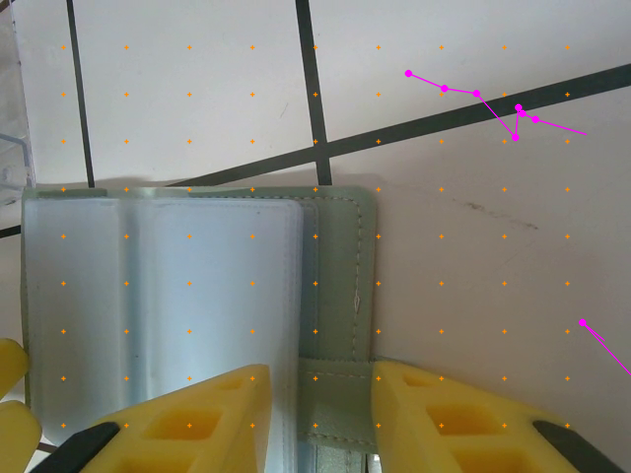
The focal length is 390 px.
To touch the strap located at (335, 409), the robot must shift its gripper 0.3 cm to the right, 0.8 cm down and 0.0 cm back.
